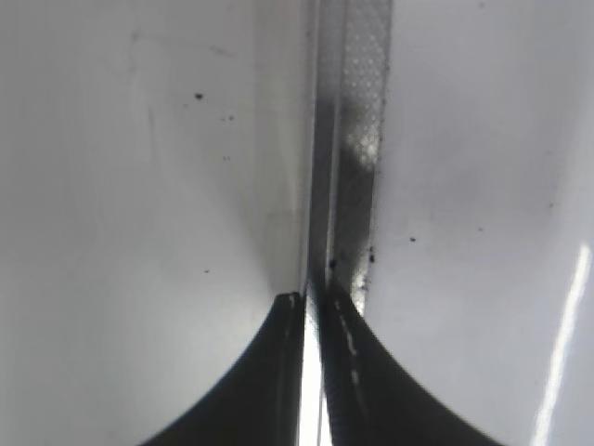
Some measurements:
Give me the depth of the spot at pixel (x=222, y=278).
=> 13.3 centimetres
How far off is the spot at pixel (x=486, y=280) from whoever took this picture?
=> 13.2 centimetres
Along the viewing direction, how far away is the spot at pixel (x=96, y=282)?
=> 13.1 centimetres
